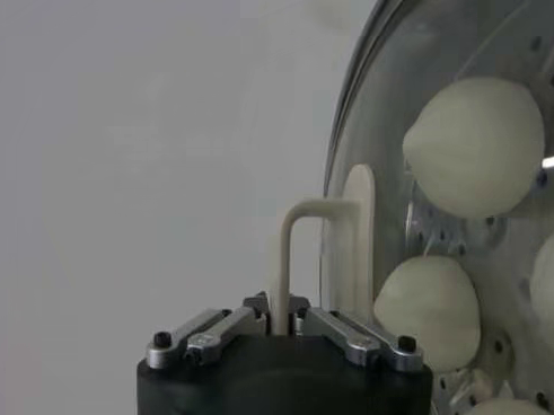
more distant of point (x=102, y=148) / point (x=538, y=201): point (x=102, y=148)
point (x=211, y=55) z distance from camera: 51.4cm
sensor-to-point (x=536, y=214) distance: 20.0cm
